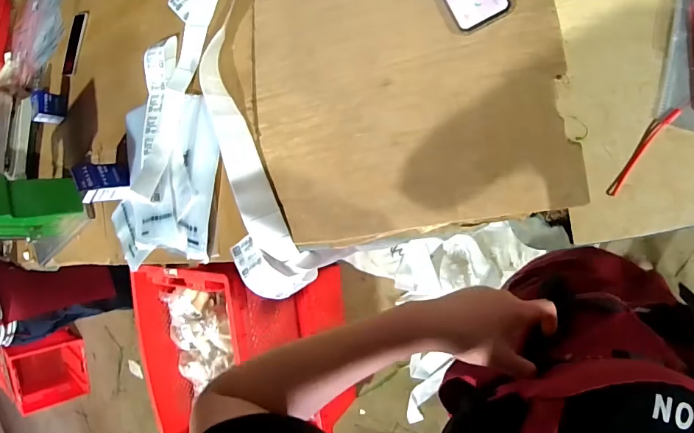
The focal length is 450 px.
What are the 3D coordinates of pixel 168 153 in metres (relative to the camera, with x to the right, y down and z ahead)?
(-0.346, -0.108, 0.810)

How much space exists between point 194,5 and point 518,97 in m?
0.63

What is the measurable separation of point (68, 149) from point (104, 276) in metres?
0.66

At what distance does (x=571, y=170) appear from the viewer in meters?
0.52

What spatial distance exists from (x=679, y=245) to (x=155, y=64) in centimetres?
151.1

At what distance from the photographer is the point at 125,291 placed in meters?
1.54

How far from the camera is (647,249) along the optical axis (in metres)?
1.22

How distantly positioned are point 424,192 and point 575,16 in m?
0.31

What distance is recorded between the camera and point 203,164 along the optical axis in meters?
0.76

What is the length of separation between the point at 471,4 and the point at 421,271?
808 millimetres

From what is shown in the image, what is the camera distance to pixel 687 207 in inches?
17.98

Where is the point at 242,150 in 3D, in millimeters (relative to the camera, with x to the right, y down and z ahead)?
(-166, -97, 690)

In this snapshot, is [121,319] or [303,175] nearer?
[303,175]

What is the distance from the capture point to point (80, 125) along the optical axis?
987 mm

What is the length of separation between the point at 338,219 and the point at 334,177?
0.204 feet

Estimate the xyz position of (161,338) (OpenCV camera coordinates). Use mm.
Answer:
(-594, 380, 1296)

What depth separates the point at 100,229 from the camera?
3.147 ft

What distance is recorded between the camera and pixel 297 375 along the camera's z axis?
333mm

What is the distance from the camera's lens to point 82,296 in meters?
1.54
